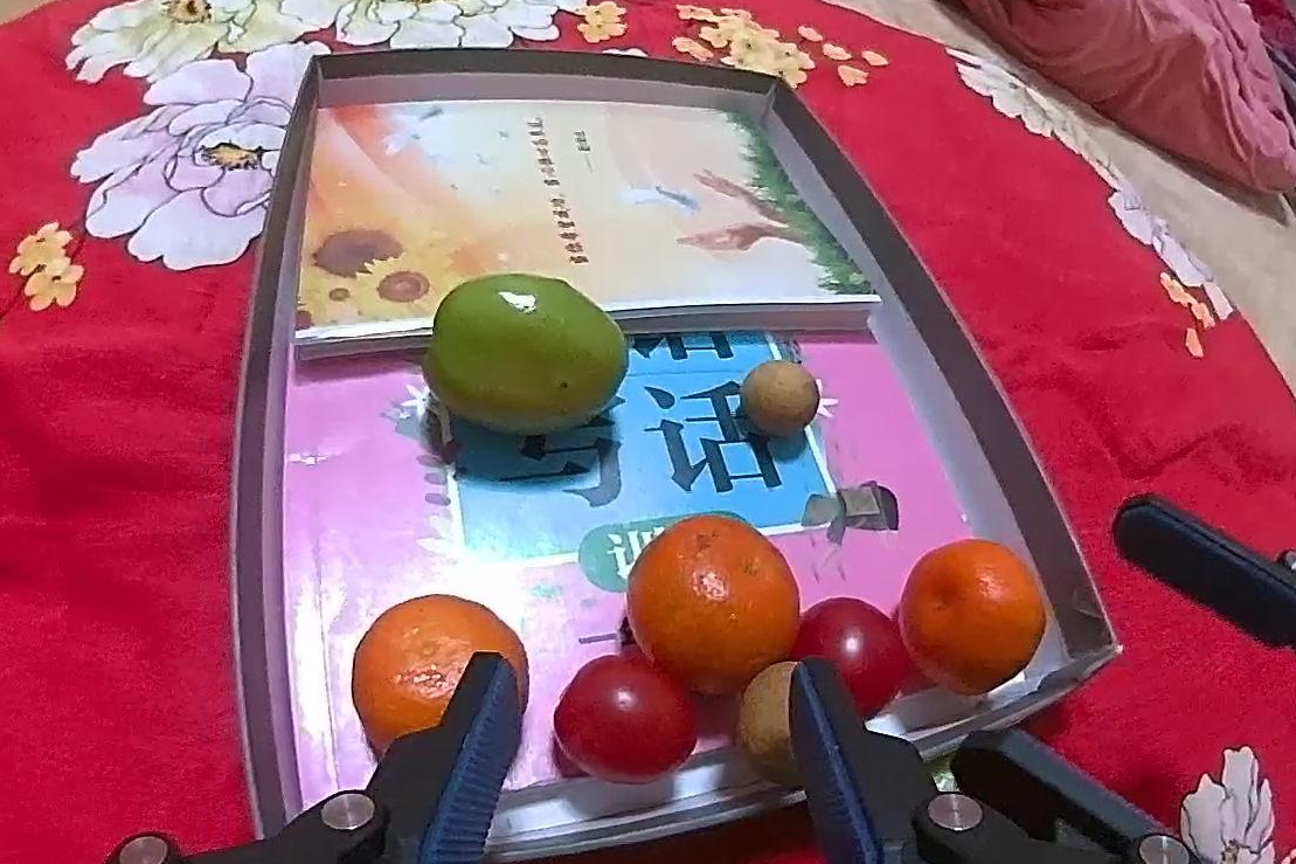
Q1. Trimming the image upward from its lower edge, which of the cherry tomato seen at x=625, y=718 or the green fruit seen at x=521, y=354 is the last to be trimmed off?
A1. the green fruit

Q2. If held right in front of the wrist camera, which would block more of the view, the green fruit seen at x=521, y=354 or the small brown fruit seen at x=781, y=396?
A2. the green fruit

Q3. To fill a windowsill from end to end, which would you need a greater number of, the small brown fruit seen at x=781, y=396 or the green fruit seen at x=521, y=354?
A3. the small brown fruit

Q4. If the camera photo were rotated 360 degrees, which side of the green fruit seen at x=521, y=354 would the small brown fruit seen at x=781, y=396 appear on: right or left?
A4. right

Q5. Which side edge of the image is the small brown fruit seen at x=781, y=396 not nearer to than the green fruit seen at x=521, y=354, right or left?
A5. left

